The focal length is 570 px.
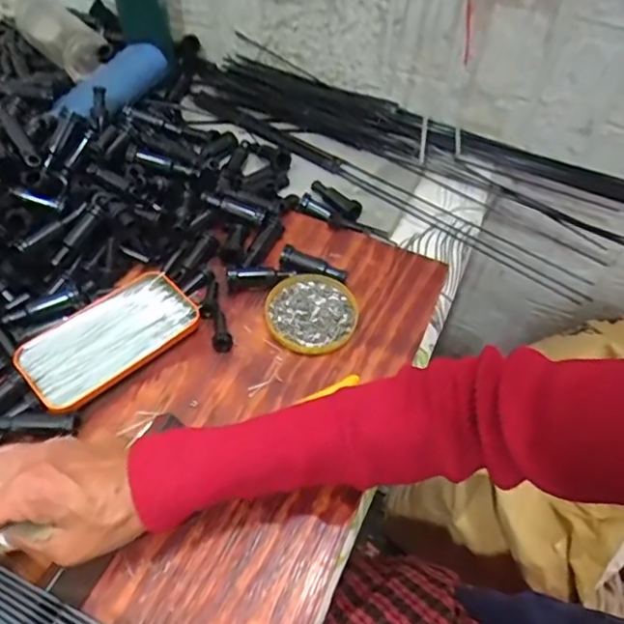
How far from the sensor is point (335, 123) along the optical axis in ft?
2.384

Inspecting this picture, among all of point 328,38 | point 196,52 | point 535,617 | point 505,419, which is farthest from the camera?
point 196,52

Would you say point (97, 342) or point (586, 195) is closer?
point (97, 342)

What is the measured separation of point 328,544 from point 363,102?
546mm

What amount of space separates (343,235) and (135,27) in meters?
0.386

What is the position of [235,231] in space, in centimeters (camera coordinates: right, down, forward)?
(-7.9, -8.3, 59.1)

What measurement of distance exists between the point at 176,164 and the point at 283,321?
21.1 centimetres

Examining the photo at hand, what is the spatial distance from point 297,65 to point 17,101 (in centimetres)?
33.9

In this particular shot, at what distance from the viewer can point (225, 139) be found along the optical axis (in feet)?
2.207

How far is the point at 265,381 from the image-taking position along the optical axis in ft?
1.613

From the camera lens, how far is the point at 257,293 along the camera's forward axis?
547 mm

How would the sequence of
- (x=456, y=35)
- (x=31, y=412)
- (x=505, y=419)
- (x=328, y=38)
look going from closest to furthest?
(x=505, y=419) → (x=31, y=412) → (x=456, y=35) → (x=328, y=38)

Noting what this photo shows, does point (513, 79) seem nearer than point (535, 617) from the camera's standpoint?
No

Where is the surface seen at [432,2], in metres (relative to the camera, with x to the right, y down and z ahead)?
(0.127, -0.326, 0.604)

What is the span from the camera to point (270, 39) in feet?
2.411

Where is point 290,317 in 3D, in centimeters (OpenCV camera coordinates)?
(-2.0, 0.5, 52.8)

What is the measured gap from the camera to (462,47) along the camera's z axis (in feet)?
2.156

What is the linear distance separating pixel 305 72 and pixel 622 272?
510 millimetres

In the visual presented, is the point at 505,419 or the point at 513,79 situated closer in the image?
the point at 505,419

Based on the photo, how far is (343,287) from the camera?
1.805ft

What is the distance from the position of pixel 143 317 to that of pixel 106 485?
0.193 metres

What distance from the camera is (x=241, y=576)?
39.2cm

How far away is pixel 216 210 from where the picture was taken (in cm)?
58.3
